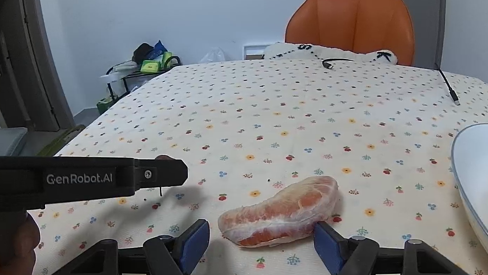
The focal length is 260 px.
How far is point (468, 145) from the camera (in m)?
0.177
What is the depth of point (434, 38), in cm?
132.2
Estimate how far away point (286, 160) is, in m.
0.237
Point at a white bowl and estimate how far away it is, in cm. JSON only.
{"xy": [470, 156], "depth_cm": 17.5}
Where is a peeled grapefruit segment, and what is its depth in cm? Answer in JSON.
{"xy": [280, 212], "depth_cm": 15.5}
